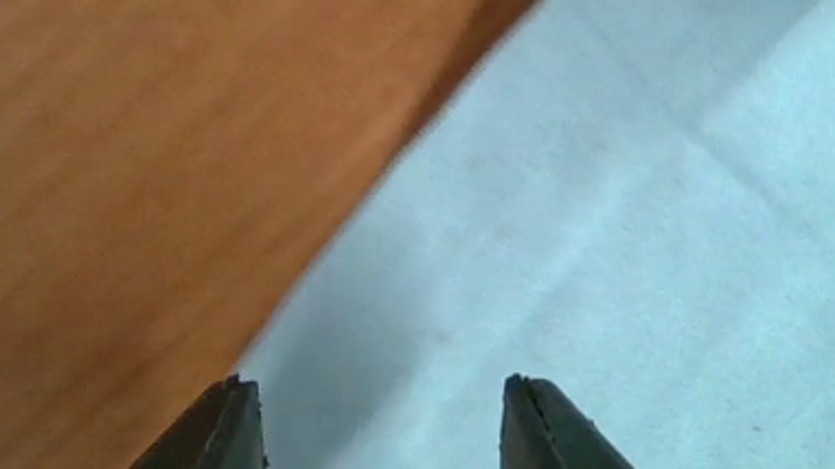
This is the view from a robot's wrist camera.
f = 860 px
how much left or right till im lined up with the cloth at (728, 253)
Roughly is fine.

right: 5 centimeters

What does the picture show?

A creased, pale blue cloth-like sheet lies beside a brown wood-like surface, with two dark gripper tips at the bottom edge.

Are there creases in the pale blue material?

Yes, a few faint ones.

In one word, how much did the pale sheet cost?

Unknown

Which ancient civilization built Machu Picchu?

The Inca built Machu Picchu in the 15th century.

